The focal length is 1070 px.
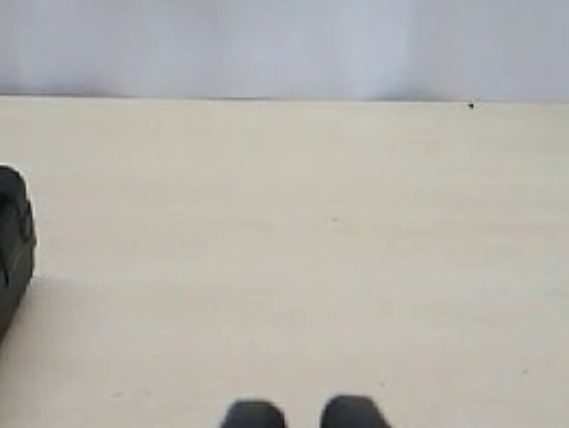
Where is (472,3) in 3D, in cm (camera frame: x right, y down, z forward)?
(12.3, -13.8, 70.3)

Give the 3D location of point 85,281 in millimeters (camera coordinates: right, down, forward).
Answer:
(-99, 33, 530)

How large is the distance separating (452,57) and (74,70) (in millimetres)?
255

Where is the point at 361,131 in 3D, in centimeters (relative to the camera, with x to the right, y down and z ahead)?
(5.0, -5.4, 69.9)

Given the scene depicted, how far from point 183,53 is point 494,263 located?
0.27 meters

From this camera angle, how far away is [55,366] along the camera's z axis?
0.47 m

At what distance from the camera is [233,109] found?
0.72 meters

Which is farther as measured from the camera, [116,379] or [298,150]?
[298,150]

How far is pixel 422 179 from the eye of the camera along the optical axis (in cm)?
64.2

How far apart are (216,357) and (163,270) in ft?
0.26

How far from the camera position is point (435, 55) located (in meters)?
0.72

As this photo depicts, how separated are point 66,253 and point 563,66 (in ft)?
1.21

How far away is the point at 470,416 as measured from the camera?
1.474 feet

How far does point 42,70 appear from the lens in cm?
72.2

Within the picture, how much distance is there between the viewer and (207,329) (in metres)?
0.50

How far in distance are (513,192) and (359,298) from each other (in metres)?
0.15

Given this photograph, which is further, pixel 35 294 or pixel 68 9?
pixel 68 9

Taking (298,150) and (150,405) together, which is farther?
(298,150)

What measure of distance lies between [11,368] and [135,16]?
12.13 inches

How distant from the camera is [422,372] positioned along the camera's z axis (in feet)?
1.55

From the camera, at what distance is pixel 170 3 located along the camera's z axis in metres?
0.70
